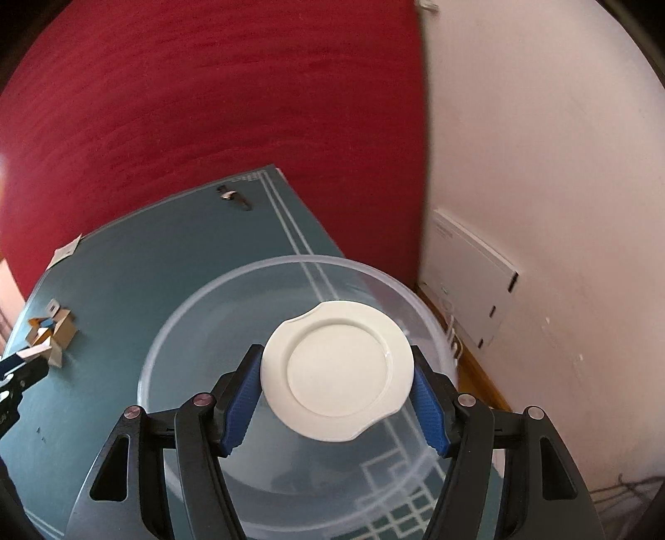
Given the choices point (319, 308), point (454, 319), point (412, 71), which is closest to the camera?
point (319, 308)

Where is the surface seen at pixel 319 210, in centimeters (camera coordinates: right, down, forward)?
(-4.0, -21.5, 76.2)

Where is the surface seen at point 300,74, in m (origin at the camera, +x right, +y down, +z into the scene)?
(-0.083, -0.540, 0.505)

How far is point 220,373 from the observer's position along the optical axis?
0.188 meters

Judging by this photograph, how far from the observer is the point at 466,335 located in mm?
833

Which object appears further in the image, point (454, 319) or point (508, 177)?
point (454, 319)

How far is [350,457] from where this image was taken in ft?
0.451

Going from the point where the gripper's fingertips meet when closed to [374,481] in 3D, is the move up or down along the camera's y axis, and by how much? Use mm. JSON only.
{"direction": "down", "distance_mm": 90}

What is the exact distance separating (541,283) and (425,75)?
0.724m

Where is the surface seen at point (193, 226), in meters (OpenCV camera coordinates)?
(-0.248, -0.098, 0.402)

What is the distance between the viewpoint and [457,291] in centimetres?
84.0

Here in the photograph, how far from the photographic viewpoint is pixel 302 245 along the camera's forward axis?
1.056ft

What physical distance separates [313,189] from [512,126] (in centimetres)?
58.7

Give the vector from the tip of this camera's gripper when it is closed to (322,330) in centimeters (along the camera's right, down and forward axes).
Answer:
(-0.6, -1.4, -1.3)

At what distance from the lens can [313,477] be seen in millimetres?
128

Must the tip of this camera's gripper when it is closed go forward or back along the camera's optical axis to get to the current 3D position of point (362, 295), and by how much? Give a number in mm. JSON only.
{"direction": "forward", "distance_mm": 104}

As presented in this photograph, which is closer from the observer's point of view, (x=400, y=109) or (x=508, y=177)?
(x=508, y=177)

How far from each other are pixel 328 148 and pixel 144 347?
0.661m

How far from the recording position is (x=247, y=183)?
1.748ft

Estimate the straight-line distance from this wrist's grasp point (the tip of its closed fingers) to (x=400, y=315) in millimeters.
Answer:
93

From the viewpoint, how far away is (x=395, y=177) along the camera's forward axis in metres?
0.783

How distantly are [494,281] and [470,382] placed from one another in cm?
43.5

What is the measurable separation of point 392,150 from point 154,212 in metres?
0.702

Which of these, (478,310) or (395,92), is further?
(478,310)

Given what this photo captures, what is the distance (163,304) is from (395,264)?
879 millimetres

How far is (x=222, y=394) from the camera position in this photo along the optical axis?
7.7 cm

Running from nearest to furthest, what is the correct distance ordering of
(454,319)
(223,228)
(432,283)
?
(223,228) < (454,319) < (432,283)
